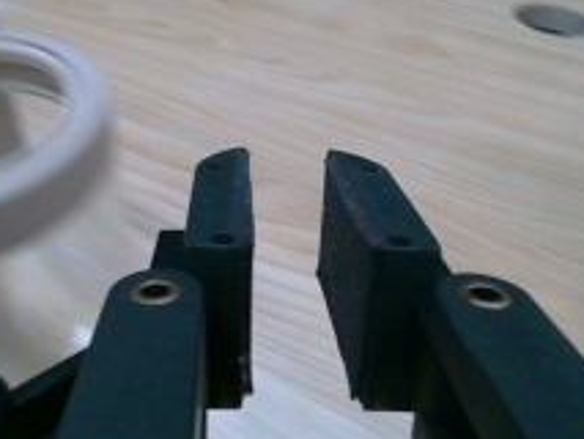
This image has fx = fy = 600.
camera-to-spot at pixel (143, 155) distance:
10.6 inches
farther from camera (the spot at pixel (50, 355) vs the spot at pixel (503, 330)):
The spot at pixel (50, 355)
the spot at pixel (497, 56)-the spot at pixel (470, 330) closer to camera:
The spot at pixel (470, 330)
